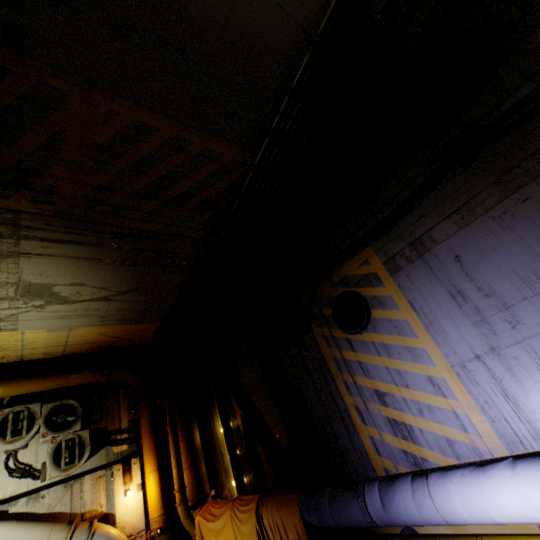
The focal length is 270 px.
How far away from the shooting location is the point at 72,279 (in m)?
5.33

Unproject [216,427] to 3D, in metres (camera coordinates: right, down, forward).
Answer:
(-1.71, 5.01, 8.60)

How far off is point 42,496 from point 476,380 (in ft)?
29.8

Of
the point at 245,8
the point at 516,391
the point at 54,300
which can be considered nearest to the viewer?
the point at 245,8

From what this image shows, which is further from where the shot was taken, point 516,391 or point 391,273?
point 391,273

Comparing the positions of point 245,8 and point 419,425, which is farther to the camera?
point 419,425

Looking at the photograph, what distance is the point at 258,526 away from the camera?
16.0ft

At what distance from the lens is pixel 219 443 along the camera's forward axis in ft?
27.5

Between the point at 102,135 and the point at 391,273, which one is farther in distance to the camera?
the point at 391,273

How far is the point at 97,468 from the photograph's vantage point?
23.2 feet

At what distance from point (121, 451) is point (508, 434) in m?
8.82

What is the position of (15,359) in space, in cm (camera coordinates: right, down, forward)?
(-663, 232, 704)

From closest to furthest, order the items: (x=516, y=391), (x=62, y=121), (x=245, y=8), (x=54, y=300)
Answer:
(x=245, y=8), (x=62, y=121), (x=516, y=391), (x=54, y=300)

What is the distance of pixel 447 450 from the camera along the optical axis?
389 centimetres

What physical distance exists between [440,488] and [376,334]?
7.38 ft

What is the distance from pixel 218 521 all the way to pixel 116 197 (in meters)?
6.82

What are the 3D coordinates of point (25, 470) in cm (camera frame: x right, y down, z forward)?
(-577, 474, 638)

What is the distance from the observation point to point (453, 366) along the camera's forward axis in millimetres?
3908

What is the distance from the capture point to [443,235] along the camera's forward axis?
412cm

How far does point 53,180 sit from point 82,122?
3.24 feet

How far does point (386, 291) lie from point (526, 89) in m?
3.26

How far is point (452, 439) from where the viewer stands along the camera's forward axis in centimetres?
386

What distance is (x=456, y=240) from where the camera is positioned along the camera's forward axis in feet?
13.1
